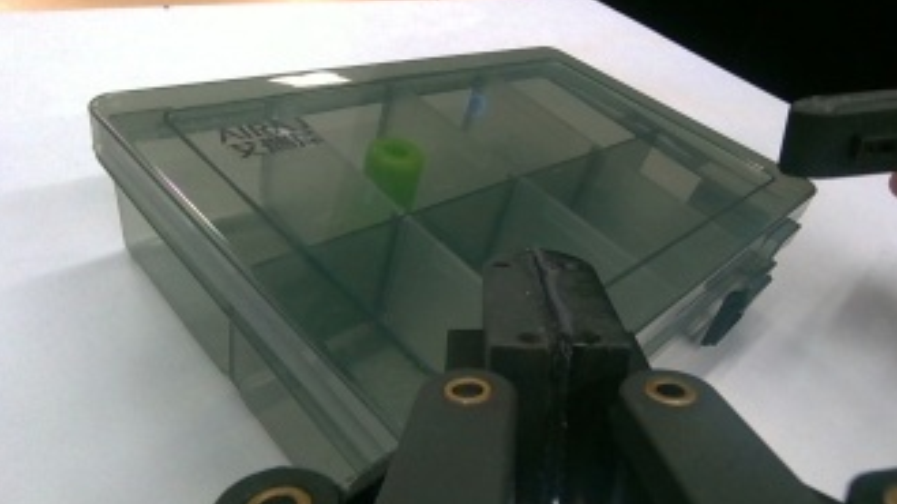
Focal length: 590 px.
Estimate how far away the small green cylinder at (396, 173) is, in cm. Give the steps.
Real span ≈ 1.7 cm
Endpoints: (363, 164), (419, 179)
Span in pixels = √((419 − 363)² + (179 − 164)²) = 58 px
Distance from the camera = focal length × real span / span in pixels = 590 × 1.7 / 58 = 17.3 cm
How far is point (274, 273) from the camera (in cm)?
12.9
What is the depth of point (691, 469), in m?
0.059
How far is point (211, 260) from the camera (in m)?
0.126
